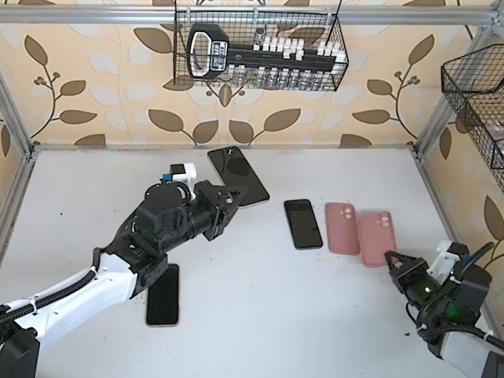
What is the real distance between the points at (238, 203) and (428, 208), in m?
0.654
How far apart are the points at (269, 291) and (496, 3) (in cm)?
81.2
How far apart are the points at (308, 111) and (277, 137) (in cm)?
11.8
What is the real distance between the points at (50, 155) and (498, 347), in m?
1.118
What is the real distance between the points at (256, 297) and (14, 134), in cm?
81.9
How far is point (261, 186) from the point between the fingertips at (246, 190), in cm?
3.3
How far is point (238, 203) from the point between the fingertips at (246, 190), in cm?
4.7
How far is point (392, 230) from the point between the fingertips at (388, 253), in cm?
6.1
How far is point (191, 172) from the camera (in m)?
0.766
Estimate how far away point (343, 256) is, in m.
0.995
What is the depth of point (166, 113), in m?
1.169
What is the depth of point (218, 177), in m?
0.776
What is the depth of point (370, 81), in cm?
109.5
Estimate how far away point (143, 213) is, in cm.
59.8
